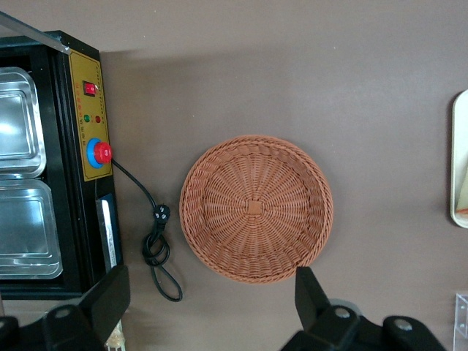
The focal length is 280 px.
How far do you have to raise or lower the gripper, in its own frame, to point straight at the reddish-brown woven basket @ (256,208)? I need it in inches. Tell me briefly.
It's 3.0 inches down in the gripper's frame.
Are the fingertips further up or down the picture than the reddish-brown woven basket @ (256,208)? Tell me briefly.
The fingertips are further down in the picture.
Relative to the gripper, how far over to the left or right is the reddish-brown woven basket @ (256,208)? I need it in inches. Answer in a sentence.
The arm's lateral step to align the jaws with the reddish-brown woven basket is 2.2 inches to the right.
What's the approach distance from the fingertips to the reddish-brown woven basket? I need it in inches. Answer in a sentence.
Counting only the direction the gripper points, the reddish-brown woven basket is ahead of the jaw tips by 16.0 inches.
